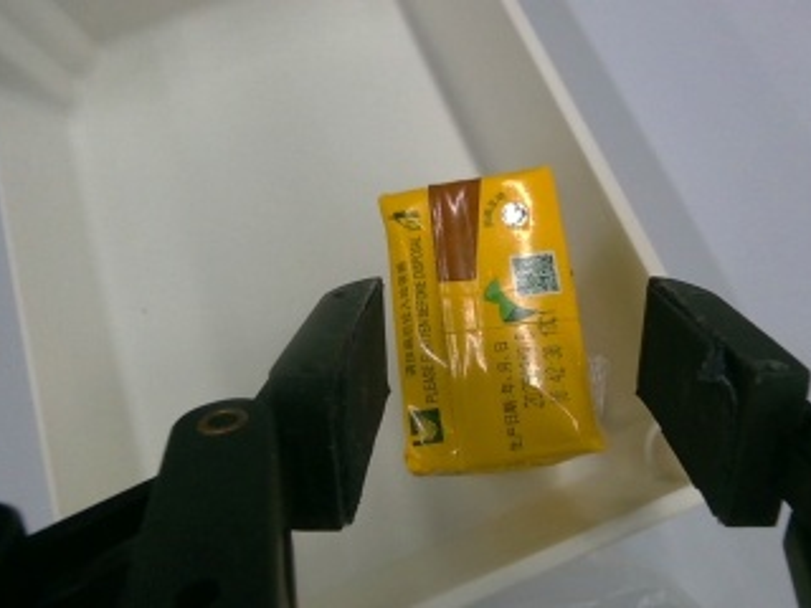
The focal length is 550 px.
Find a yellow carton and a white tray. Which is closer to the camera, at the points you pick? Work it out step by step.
Yellow carton: at (492, 366), depth ≈ 11.5 cm
White tray: at (209, 125), depth ≈ 25.6 cm
Depths: 11.5 < 25.6
Closer: yellow carton
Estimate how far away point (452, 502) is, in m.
0.204
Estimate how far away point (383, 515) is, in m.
0.204
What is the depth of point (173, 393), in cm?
22.1
